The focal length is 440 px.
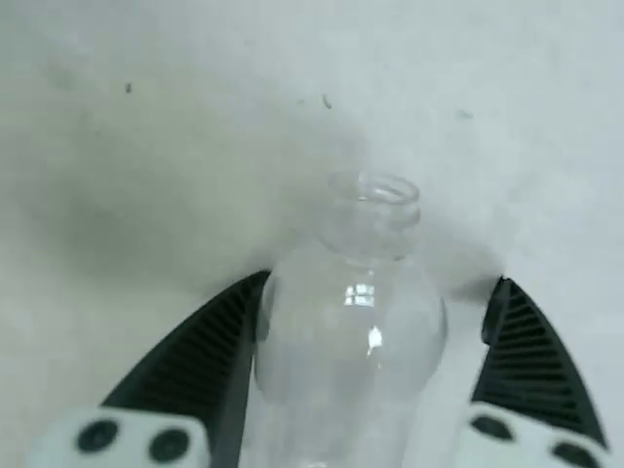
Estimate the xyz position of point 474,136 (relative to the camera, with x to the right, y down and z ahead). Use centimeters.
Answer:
(3.8, -2.4, 10.9)

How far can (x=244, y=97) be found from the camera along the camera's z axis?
103mm

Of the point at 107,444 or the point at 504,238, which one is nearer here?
the point at 107,444

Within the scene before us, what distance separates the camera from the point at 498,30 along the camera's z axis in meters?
0.10

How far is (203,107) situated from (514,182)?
8.0 cm

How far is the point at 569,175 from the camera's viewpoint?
11.4 centimetres

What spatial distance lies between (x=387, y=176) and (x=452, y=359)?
6.6cm

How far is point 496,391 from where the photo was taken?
8.8cm

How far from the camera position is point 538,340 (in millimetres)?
102

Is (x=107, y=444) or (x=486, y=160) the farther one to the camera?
(x=486, y=160)

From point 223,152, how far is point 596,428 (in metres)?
0.10

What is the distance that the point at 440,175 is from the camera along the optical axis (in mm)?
113

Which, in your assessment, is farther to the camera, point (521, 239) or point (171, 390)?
point (521, 239)

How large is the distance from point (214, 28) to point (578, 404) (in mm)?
107

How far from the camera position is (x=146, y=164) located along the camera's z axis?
108mm

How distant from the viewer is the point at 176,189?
11.2 centimetres

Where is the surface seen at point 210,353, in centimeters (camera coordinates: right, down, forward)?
(-2.5, 2.7, 9.9)

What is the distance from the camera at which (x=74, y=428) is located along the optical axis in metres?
0.07

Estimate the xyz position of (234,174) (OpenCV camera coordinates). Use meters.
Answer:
(-0.022, -0.015, 0.111)

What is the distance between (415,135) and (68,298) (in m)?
0.10

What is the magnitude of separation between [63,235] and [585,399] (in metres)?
0.13
